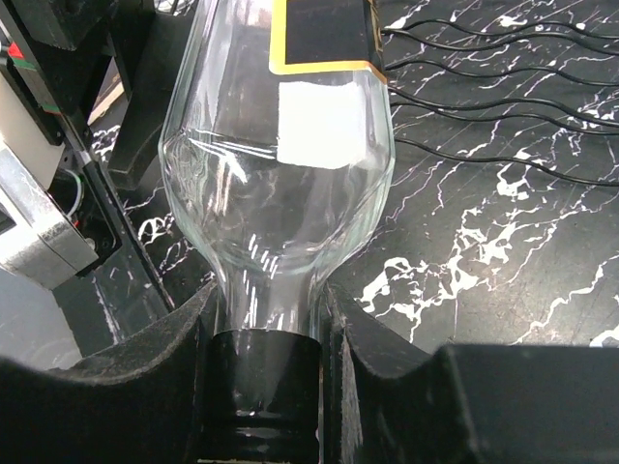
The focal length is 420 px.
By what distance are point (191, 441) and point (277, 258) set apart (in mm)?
55

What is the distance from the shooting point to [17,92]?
0.507 feet

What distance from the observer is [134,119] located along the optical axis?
0.20 metres

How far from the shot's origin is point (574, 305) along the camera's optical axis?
0.31m

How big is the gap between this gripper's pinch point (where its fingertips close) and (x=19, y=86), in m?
0.12

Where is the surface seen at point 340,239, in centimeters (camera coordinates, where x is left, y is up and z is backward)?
(-1.0, -0.2, -13.1)

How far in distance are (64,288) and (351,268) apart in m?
0.35

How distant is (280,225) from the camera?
12.7 centimetres

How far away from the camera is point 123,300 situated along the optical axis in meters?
0.46

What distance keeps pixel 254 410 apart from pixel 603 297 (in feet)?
1.00

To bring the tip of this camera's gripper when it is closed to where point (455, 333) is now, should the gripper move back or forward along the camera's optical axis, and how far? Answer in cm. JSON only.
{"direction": "forward", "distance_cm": 18.8}

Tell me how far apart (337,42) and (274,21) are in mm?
23

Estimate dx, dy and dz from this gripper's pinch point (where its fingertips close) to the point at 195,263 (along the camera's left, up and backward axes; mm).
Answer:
(105, -13, -282)

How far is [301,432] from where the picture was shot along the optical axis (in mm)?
110

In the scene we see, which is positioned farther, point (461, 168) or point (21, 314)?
point (21, 314)

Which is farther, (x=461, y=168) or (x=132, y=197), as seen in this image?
(x=132, y=197)

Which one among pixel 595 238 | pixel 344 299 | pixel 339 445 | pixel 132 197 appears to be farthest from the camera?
pixel 132 197

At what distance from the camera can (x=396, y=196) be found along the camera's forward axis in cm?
37.4

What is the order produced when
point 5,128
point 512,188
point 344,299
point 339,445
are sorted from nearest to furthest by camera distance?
1. point 339,445
2. point 344,299
3. point 5,128
4. point 512,188

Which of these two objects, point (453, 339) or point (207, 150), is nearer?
point (207, 150)

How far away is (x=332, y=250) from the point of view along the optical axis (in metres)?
0.13

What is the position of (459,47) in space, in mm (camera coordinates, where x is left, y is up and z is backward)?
(-135, 165, -380)

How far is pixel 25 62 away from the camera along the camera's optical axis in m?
0.14

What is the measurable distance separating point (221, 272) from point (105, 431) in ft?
0.26

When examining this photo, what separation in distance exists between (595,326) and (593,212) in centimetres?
8.5

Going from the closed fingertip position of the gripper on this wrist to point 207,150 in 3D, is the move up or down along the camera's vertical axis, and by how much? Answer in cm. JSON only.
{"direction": "up", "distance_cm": 4.5}

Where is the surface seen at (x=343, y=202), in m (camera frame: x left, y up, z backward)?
(-0.010, 0.009, -0.130)
